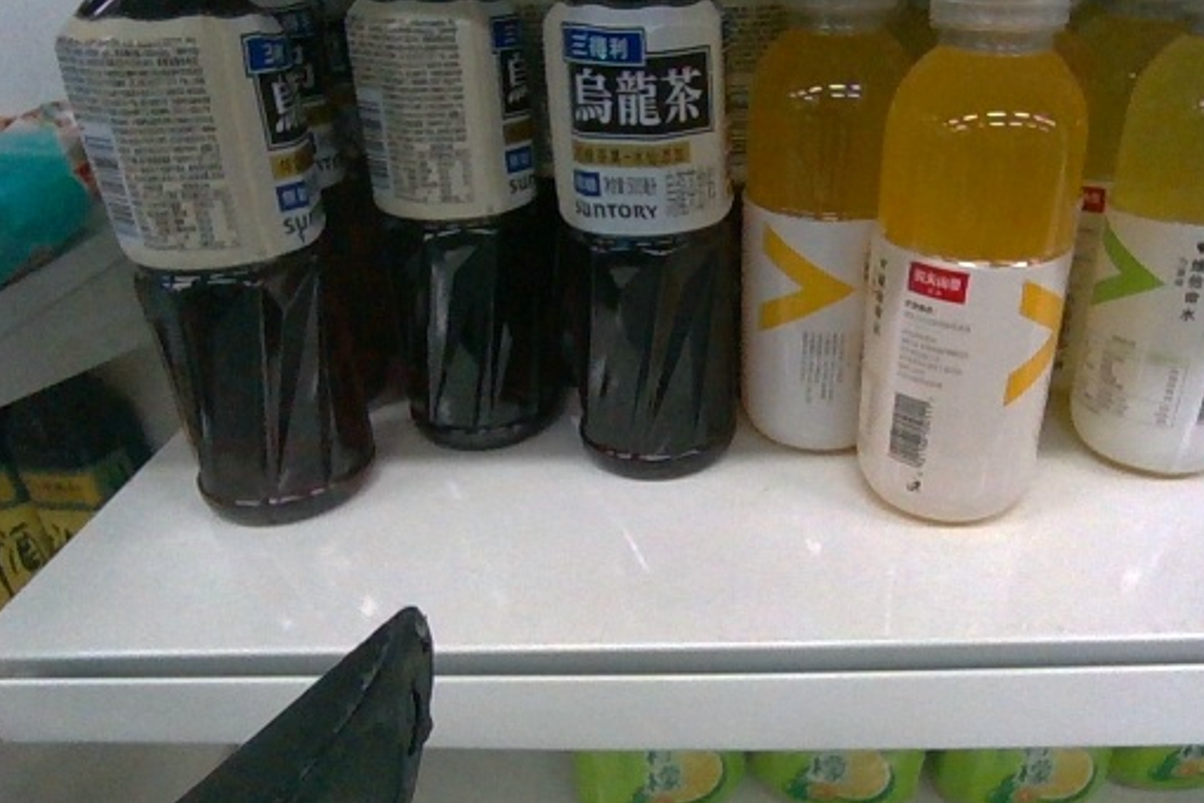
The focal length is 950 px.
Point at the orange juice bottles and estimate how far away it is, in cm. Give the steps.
Pixel: (976, 232)
Edge pixels: (876, 223), (1072, 248)
Span in pixels = sqrt((1072 - 876)**2 + (248 - 223)**2) = 198 px
Actual span ~ 6.5 cm
Distance from the camera = focal length * actual span / span in pixels = 950 * 6.5 / 198 = 31.2 cm
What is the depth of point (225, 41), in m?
0.274
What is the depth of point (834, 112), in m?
0.318
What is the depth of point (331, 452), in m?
0.345
